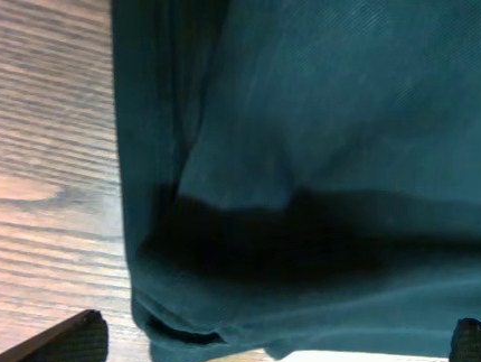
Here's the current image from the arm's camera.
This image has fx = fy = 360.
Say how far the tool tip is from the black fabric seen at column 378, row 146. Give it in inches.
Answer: 2.8 in
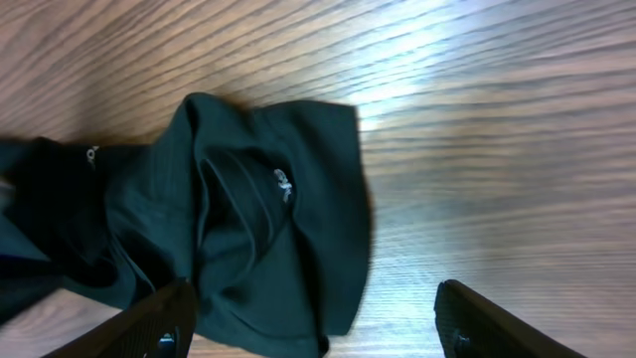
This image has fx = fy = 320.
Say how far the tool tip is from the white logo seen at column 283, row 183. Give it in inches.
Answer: 4.4 in
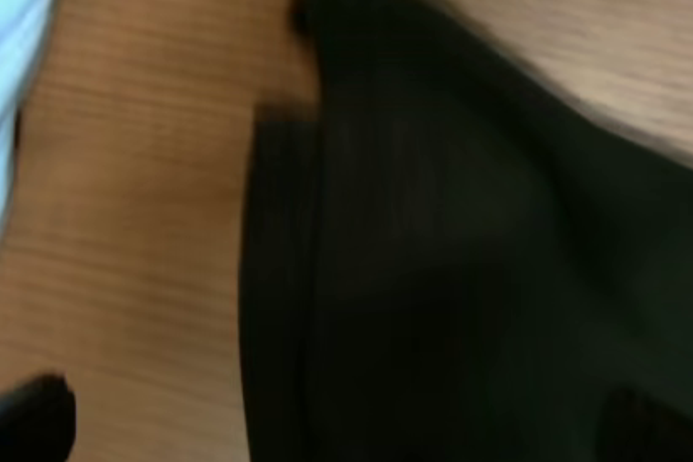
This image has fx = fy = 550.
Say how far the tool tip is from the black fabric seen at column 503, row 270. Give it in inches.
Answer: 3.3 in
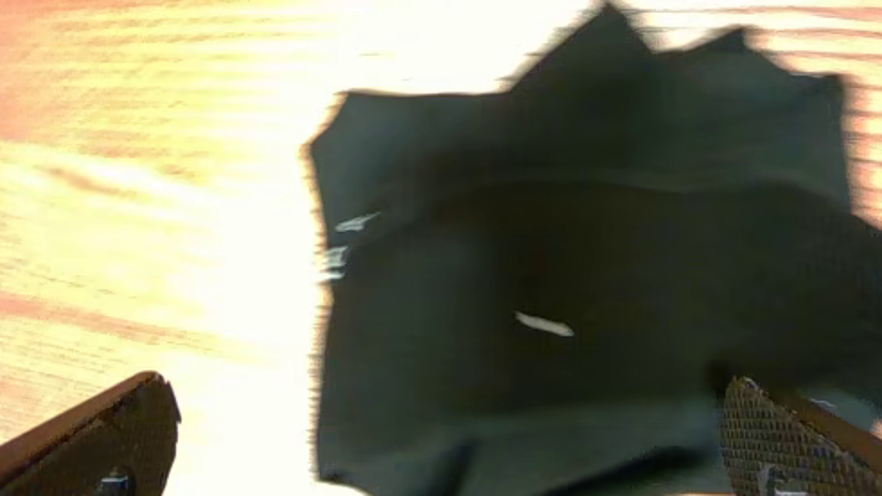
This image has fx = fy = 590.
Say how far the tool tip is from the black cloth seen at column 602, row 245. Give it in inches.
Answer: 5.7 in
